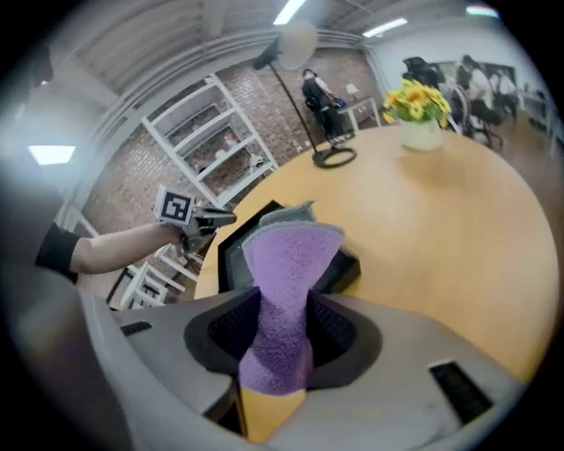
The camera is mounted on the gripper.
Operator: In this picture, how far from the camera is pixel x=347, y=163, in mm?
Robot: Approximately 382mm.
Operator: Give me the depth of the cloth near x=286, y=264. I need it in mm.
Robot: Looks like 70mm.
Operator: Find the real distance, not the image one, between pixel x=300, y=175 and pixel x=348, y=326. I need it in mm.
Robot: Close to 505mm.
